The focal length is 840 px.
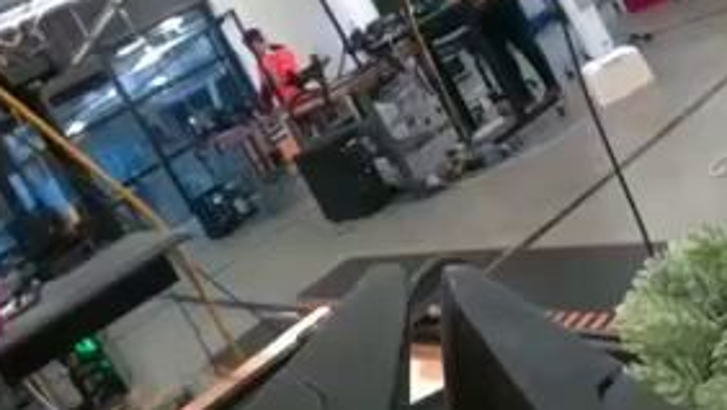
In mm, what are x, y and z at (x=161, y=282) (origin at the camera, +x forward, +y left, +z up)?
(1192, 287, -108)

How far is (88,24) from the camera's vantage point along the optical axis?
524.6 cm

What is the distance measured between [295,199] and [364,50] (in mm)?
1120

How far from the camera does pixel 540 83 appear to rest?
15.798ft

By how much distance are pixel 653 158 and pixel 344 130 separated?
195.9 cm

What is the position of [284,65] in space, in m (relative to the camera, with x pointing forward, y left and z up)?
(5.305, 0.503, 0.897)

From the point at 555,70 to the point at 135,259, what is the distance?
4.007 metres

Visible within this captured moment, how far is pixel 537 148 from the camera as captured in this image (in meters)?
4.673

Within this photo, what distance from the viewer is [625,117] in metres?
4.286

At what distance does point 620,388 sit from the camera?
0.240 ft

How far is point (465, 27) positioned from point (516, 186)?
101.8 cm

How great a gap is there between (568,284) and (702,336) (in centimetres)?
259.3

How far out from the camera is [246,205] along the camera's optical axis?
5475 mm

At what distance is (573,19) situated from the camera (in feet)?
15.279

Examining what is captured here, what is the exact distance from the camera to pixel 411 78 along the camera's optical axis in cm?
475.6

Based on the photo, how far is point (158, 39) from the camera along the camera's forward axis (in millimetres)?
5309

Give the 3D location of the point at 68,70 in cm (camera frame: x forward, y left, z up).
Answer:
(526.3, 188.6, 86.2)
